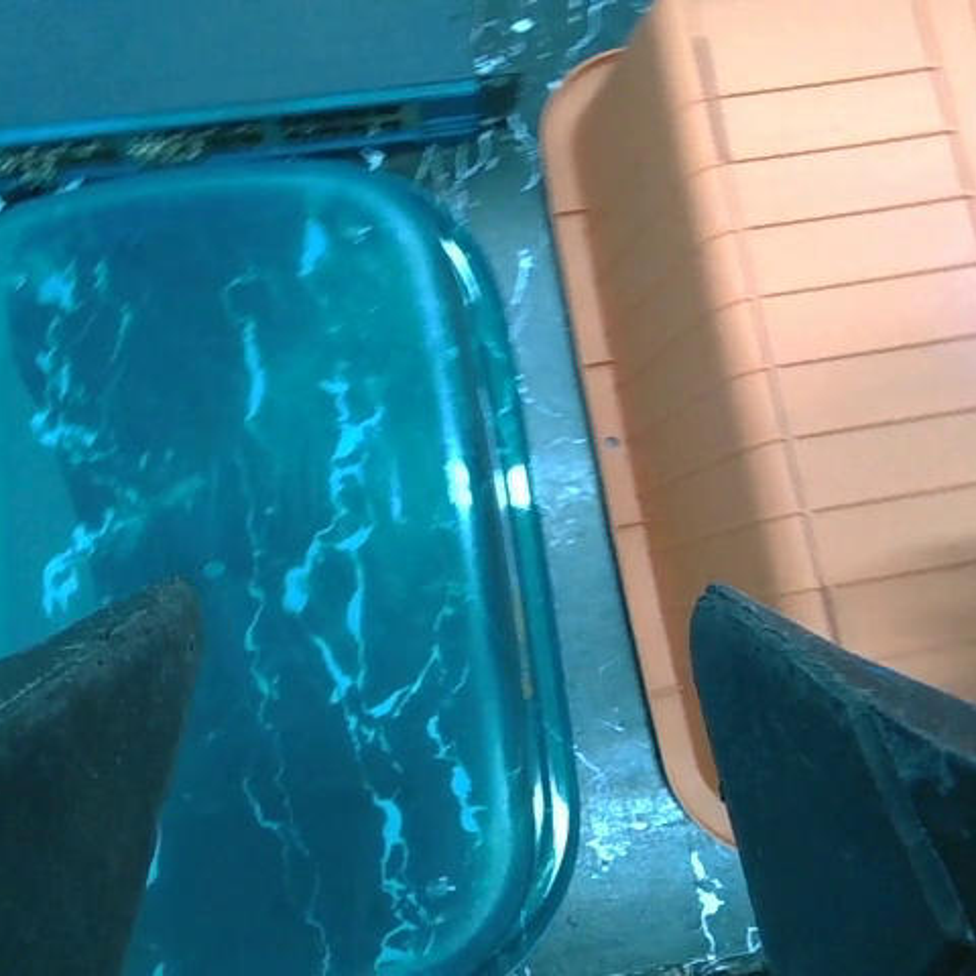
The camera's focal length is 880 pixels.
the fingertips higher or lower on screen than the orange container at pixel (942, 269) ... lower
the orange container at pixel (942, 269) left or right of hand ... right
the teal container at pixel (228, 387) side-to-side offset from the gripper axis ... left: 10.3 cm
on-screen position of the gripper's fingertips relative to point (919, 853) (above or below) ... above
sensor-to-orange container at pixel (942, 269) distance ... 31.1 cm
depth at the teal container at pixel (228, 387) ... 40.7 cm
